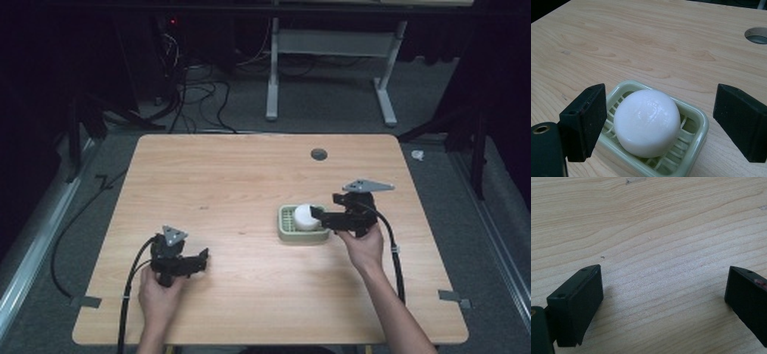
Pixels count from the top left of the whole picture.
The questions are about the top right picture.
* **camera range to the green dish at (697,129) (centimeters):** 16.0
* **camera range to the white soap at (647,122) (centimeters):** 14.7
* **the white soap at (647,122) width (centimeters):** 6.5
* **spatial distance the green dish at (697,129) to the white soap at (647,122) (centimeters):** 5.3
